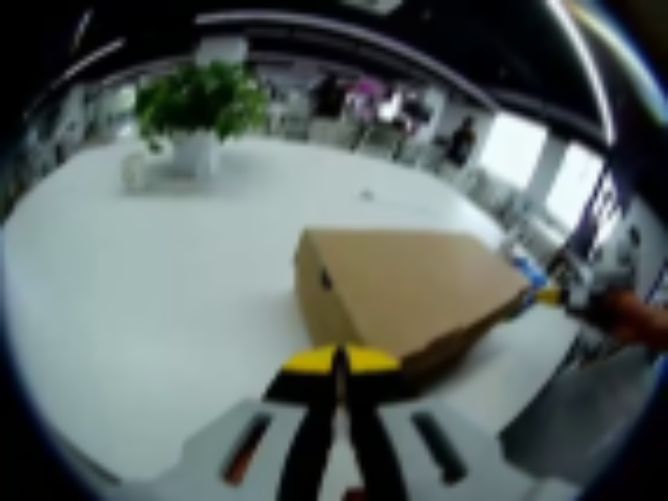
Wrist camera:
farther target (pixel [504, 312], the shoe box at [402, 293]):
Pixel [504, 312]
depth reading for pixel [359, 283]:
16 cm
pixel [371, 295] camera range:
15 cm
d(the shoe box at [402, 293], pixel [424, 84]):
721 cm
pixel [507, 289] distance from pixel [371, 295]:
17 cm
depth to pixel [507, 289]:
19 cm
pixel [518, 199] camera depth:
299 cm
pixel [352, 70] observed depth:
478 cm
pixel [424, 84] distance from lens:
485 cm
